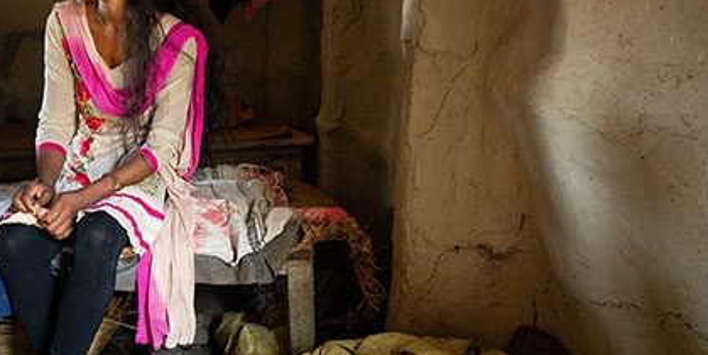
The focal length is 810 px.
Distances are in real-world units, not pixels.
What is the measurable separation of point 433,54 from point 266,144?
1.56 m

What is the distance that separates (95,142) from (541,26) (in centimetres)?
145

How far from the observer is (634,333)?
6.85 feet

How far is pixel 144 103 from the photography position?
2582 millimetres

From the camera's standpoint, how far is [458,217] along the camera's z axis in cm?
269

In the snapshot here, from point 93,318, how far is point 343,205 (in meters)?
1.81

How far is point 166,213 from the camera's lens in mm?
2550

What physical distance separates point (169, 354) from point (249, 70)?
103 inches

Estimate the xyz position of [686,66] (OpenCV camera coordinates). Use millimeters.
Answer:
(681, -229, 1716)

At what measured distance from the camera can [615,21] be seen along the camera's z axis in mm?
1919

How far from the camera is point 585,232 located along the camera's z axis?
7.26 ft

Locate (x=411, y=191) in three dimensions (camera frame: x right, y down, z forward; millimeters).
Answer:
(185, 46, 2692)

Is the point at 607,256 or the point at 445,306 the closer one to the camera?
the point at 607,256

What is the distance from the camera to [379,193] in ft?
11.3

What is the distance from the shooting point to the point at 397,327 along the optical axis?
278cm

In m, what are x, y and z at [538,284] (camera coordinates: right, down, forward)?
(0.58, 0.34, 2.63)

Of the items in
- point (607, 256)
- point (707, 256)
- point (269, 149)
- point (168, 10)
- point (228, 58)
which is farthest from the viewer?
point (228, 58)

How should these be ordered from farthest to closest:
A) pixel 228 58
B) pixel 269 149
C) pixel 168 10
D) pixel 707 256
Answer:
pixel 228 58 → pixel 269 149 → pixel 168 10 → pixel 707 256

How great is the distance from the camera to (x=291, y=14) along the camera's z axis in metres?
4.97

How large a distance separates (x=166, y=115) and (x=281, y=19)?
258cm

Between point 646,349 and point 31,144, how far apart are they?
308 centimetres

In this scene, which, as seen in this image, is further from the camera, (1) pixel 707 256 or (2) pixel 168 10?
(2) pixel 168 10

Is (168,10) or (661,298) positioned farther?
(168,10)
